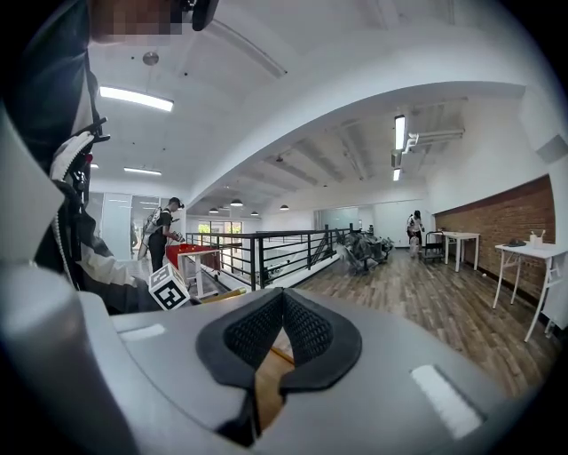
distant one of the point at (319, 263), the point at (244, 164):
the point at (319, 263)
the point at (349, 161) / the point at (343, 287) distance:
4.2 meters
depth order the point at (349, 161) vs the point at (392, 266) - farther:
the point at (349, 161)
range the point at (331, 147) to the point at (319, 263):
3.4 meters
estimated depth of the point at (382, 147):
3.2 meters
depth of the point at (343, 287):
2.1 meters
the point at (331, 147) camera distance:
3.7 meters
